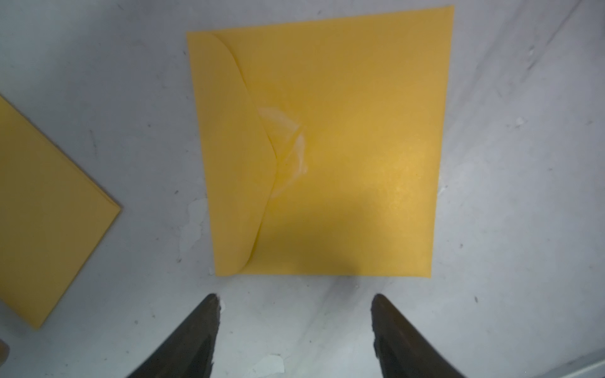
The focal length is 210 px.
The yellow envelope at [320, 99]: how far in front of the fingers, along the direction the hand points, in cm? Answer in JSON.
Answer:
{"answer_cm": 3.8}
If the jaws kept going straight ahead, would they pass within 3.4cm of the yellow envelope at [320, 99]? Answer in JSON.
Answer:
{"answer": false}
